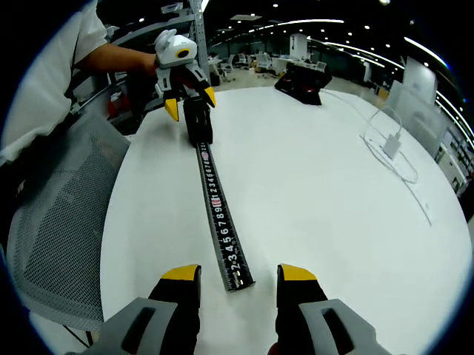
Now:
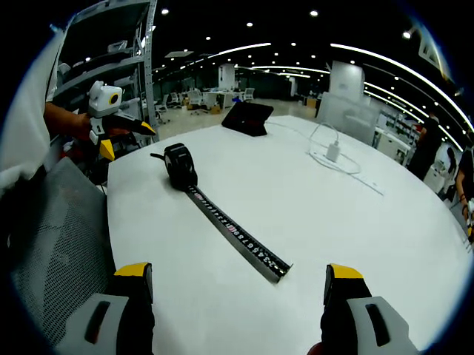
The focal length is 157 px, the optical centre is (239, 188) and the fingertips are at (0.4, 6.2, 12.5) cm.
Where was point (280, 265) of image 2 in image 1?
[244, 274]
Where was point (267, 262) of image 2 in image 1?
[231, 261]
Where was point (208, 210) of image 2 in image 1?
[204, 173]
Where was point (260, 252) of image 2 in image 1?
[230, 245]
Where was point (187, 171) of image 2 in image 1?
[202, 125]
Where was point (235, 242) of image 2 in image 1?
[211, 221]
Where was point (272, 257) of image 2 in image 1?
[240, 258]
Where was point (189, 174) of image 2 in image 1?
[204, 128]
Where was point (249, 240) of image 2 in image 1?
[226, 224]
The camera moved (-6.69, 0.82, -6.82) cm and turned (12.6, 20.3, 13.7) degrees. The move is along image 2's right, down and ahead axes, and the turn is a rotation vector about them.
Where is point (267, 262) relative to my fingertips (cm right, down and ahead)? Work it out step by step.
Match in image 1: (231, 261)
Lens distortion: small
With the camera's turn undone = (231, 261) rotated by (-12.6, -20.3, -13.7) degrees = (194, 323)
Shift in x = 194 − 267 = -73 px
Pixels from centre = 194 − 239 = -45 px
Depth = (focal length × move right − pixels from centre × move ahead) / shift = (157 × (-6.69) − (-45) × (-6.82)) / (-73) = (-1050.33 − 306.9) / (-73) = -1357.23 / (-73) = 18.6 cm
Right of the camera ≈ 3.7 cm
Down from the camera ≈ 9.7 cm
Offset = (right, down, depth) − fingertips = (3.7, 9.7, 18.6) − (0.4, 6.2, 12.5) = (3.3, 3.5, 6.1) cm
Between the fingers? no
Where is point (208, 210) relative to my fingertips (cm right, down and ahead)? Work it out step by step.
Match in image 1: (204, 173)
Lens distortion: small
With the camera's turn undone = (204, 173) rotated by (-12.6, -20.3, -13.7) degrees = (139, 226)
Shift in x = 139 − 208 = -69 px
Pixels from centre = 139 − 239 = -100 px
Depth = (focal length × move right − pixels from centre × move ahead) / shift = (157 × (-6.69) − (-100) × (-6.82)) / (-69) = (-1050.33 − 682) / (-69) = -1732.33 / (-69) = 25.1 cm
Right of the camera ≈ -5.0 cm
Down from the camera ≈ 3.7 cm
Offset = (right, down, depth) − fingertips = (-5.0, 3.7, 25.1) − (0.4, 6.2, 12.5) = (-5.4, -2.5, 12.6) cm
Between the fingers? no
